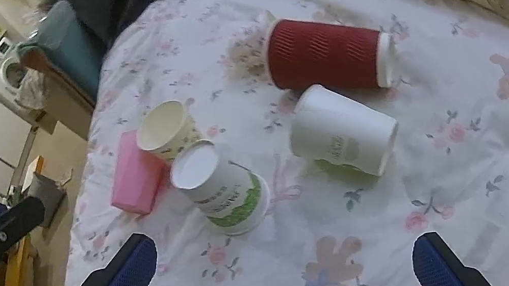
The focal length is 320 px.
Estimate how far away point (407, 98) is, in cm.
30.1
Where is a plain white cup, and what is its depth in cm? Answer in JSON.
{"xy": [343, 132], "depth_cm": 25.4}
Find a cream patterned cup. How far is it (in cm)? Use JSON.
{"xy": [167, 129], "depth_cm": 33.3}
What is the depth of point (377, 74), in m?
0.299
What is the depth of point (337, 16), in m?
0.414
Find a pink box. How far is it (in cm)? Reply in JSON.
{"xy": [139, 178], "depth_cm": 34.8}
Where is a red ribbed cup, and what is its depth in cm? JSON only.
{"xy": [328, 55], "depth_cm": 30.9}
